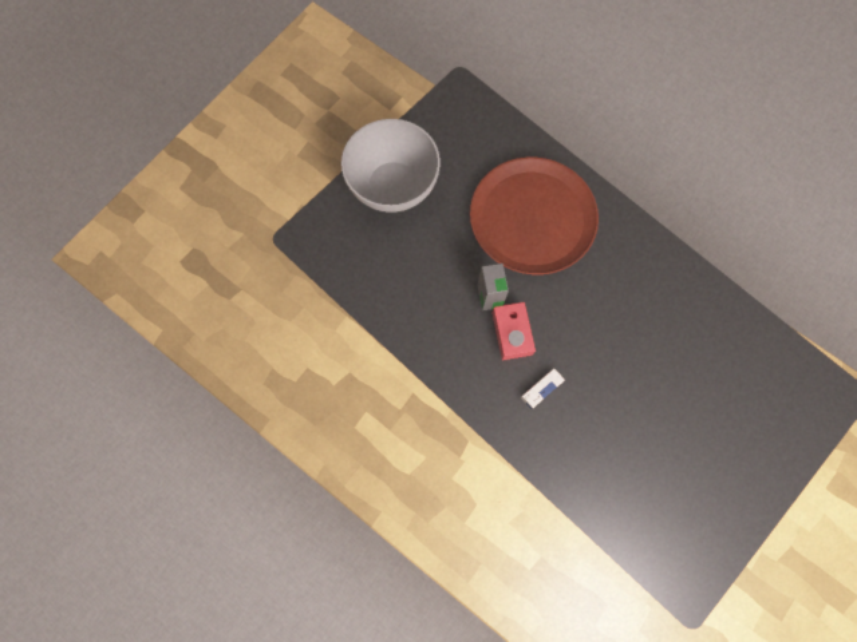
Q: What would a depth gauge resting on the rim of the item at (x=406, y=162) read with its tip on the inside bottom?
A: approximately 6 centimetres
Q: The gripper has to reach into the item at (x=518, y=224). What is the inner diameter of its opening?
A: approximately 16 centimetres
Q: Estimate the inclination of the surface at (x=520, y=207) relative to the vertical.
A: approximately 90°
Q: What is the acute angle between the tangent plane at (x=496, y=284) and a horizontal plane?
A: approximately 1°
